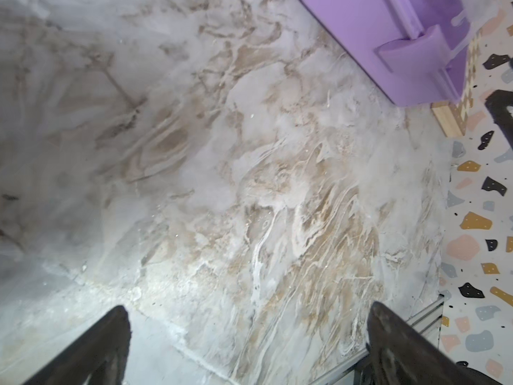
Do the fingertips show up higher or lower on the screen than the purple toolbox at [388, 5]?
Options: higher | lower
lower
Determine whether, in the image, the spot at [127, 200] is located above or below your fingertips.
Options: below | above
above
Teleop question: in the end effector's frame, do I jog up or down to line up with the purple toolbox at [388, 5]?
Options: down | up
up
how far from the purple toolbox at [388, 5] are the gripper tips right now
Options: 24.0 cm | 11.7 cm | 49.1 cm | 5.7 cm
24.0 cm
